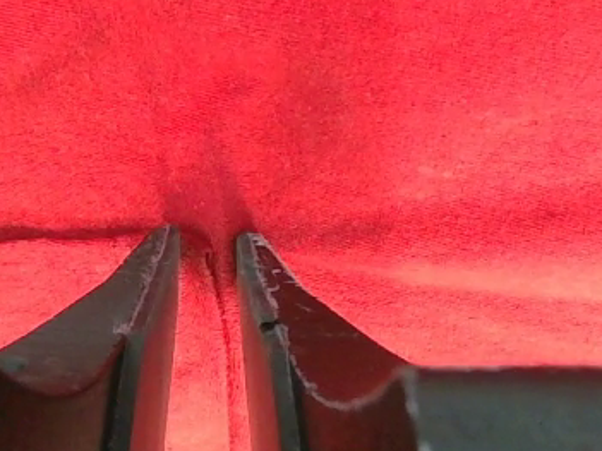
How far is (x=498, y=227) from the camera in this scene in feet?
0.470

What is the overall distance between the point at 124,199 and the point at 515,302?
91 millimetres

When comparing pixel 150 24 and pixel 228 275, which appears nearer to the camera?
pixel 150 24

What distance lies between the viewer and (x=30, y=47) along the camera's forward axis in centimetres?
12.9

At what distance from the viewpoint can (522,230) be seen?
14.3 cm

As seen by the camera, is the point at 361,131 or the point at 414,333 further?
the point at 414,333

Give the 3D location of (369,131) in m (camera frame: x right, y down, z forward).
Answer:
(0.013, -0.019, 0.134)

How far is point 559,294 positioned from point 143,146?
0.318 ft

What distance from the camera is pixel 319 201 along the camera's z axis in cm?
14.3

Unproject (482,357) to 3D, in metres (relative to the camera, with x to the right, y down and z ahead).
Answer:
(0.042, 0.031, 0.169)

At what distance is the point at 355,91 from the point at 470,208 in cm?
3.5

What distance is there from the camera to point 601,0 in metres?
0.124

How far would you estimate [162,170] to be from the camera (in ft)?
0.475

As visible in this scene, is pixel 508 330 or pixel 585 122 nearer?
pixel 585 122

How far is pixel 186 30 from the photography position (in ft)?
0.410

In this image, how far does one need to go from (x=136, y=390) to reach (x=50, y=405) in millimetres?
41

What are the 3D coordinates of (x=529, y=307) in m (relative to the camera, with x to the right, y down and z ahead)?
(0.051, 0.018, 0.160)

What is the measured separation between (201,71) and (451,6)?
49 mm

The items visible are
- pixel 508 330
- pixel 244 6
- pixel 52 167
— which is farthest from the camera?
pixel 508 330

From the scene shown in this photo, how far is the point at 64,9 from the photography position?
0.408ft

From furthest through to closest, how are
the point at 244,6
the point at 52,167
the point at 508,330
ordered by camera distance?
1. the point at 508,330
2. the point at 52,167
3. the point at 244,6

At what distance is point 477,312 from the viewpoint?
16.2 centimetres
